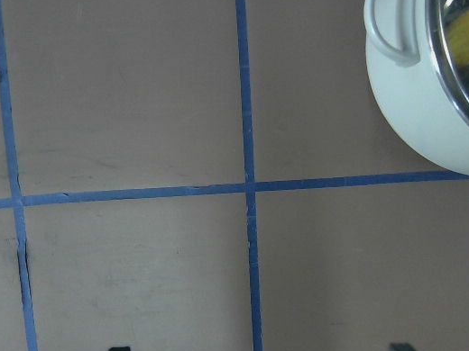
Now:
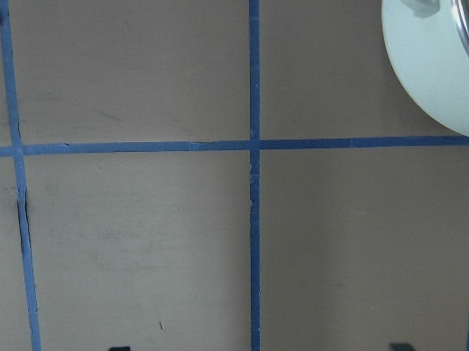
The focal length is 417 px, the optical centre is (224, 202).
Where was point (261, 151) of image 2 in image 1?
[256, 193]
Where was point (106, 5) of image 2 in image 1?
[101, 60]
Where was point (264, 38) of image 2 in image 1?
[255, 84]
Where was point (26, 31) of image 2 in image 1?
[24, 87]
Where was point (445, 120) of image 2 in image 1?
[435, 158]
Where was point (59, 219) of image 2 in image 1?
[59, 267]
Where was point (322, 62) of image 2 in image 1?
[312, 105]
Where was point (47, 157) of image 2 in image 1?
[46, 207]
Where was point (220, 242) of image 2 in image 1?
[220, 285]
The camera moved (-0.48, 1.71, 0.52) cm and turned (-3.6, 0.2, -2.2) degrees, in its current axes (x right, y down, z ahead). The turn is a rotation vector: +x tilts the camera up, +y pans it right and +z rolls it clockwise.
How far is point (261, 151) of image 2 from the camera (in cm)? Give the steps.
In image 1: (256, 193)
Lens distortion: small
Without the rotation = (256, 193) rotated by (3.6, -0.2, 2.2) degrees = (255, 168)
Disparity in y = 168 - 151 = 17 px
Pixels from centre = 168 - 202 = -34 px
Depth = (focal length * move down - pixels from centre * move ahead) / disparity = (417 * 1.71 - (-34) * 0.52) / 17 = (713.07 - (-17.68)) / 17 = 730.75 / 17 = 43.0 cm
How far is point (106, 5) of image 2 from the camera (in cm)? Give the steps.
In image 1: (101, 60)
Lens distortion: small
Without the rotation = (101, 60) rotated by (3.6, -0.2, 2.2) degrees = (103, 25)
Disparity in y = 25 - 5 = 20 px
Pixels from centre = 25 - 202 = -177 px
Depth = (focal length * move down - pixels from centre * move ahead) / disparity = (417 * 1.71 - (-177) * 0.52) / 20 = (713.07 - (-92.04)) / 20 = 805.11 / 20 = 40.3 cm
